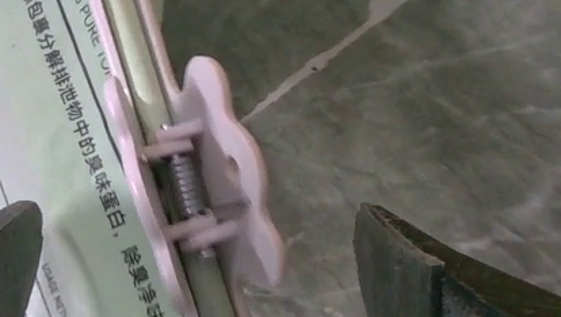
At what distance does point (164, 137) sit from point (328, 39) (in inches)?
5.60

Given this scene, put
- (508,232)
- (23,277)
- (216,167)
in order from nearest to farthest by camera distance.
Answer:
(216,167) < (23,277) < (508,232)

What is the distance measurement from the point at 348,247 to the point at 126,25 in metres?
0.144

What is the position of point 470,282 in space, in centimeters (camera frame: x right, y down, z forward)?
(2.9, 1.9, 9.4)

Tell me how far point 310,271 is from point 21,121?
5.26 inches

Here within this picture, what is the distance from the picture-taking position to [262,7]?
9.88 inches

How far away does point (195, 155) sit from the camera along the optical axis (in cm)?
11.7

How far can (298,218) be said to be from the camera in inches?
9.67

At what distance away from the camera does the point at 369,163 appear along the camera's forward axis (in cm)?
23.8

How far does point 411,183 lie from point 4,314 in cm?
15.8

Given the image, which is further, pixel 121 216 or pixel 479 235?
pixel 479 235

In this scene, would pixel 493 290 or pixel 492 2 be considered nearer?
pixel 493 290

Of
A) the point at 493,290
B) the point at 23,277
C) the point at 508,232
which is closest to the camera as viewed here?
the point at 493,290

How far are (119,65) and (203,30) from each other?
0.138 m

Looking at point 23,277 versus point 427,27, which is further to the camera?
point 427,27

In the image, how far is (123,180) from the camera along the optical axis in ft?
0.500

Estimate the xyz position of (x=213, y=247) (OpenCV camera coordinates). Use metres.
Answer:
(-0.014, 0.018, 0.118)

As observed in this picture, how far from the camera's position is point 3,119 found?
158mm

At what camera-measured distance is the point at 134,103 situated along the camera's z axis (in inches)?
4.91

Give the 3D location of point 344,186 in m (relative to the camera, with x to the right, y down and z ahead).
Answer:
(0.025, 0.011, 0.241)

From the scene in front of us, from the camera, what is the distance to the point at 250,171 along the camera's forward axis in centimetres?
10.6

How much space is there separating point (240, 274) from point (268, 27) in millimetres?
156

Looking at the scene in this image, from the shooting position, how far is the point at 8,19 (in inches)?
6.29
